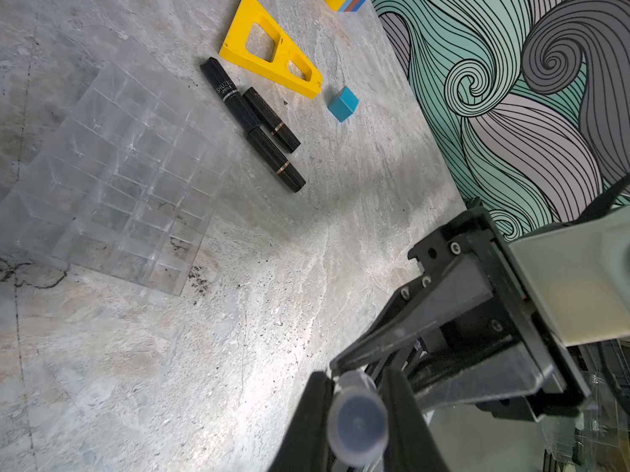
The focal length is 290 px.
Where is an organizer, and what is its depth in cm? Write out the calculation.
Pixel: (104, 175)
Edges: (77, 265), (201, 99)
Apparent size = sqrt((201 - 77)^2 + (265 - 99)^2) = 207 px
Physical size ≈ 17.6 cm
Depth = focal length * physical size / apparent size = 290 * 17.6 / 207 = 24.7 cm
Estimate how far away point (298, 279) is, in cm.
32.6
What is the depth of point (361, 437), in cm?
8.0
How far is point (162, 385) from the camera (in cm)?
22.5
